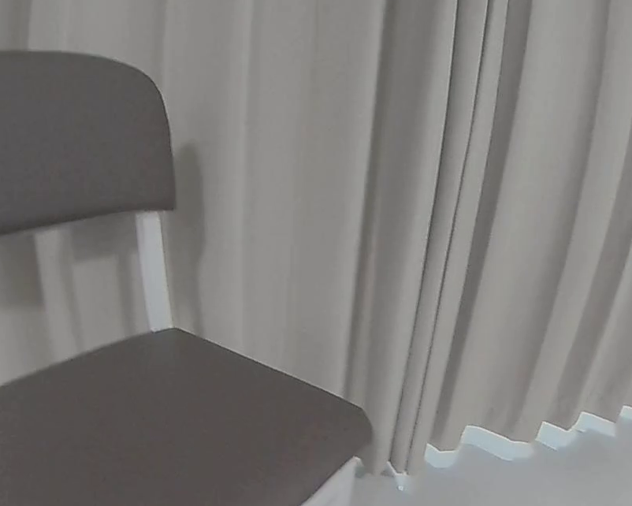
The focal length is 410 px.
Operator: Tell me whether the surface at (x=376, y=415) is closer to the camera than the surface at (x=212, y=70). Answer in JSON.
Robot: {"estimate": false}
Operator: Can you tell how much farther the camera is from the surface at (x=548, y=392) than from the surface at (x=122, y=187) in millimeters? Answer in JSON.
Robot: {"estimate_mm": 419}
Operator: What's the camera depth reading for the surface at (x=97, y=504) in millimeters? Answer in JSON.
Robot: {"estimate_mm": 245}
Operator: Tell me the distance between the camera and the surface at (x=525, y=217). Measure in millimeters. Answer in JSON.
Robot: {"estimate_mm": 830}
Operator: please estimate depth for the surface at (x=233, y=61)
Measure in millimeters. Answer in JSON.
Robot: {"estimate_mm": 600}
Operator: Please determine how far apart the surface at (x=122, y=187) and the surface at (x=376, y=415) are. Measure in millimeters. Answer in JSON.
Robot: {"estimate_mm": 655}
Operator: How far is the surface at (x=233, y=61) from the surface at (x=212, y=70) in millimeters? Answer in JSON.
Robot: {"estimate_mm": 42}
